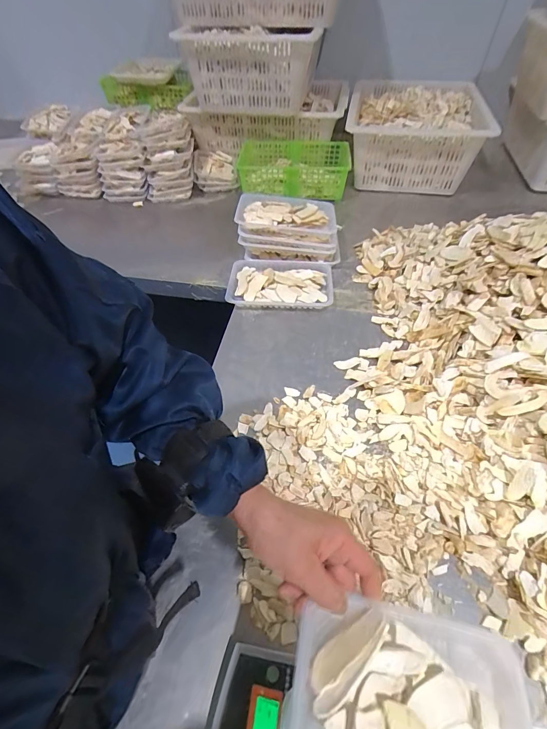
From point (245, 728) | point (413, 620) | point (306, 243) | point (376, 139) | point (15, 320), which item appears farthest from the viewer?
point (376, 139)

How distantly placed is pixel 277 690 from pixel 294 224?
77.6 cm

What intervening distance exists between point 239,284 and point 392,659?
2.249ft

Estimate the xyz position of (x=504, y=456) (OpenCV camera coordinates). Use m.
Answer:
(0.329, 0.131, 0.503)

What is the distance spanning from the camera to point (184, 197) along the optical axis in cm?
104.4

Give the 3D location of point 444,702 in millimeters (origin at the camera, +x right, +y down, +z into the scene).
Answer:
(119, 235, 245)

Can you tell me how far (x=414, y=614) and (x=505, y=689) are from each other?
0.075m

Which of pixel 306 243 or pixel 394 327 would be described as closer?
pixel 394 327

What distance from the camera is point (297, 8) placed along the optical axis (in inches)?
34.24

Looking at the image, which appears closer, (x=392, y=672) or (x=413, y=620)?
(x=392, y=672)

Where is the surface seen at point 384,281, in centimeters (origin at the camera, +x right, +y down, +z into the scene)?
(24.7, -18.5, 78.4)

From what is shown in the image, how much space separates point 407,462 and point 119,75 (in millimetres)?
1440

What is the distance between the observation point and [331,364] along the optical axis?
2.210ft

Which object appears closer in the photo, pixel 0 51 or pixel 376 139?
pixel 376 139

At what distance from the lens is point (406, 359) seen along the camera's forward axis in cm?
66.2

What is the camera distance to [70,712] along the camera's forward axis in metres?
0.231

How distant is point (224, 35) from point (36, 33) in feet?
2.525

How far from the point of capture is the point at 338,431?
1.892ft

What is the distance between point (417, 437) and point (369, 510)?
0.144m

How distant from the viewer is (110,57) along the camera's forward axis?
113.1 cm

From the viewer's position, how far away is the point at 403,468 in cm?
53.7

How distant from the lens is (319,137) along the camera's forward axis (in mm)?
1053

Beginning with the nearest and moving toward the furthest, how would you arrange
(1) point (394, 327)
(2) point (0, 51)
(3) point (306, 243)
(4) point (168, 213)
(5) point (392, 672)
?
(5) point (392, 672), (1) point (394, 327), (3) point (306, 243), (4) point (168, 213), (2) point (0, 51)
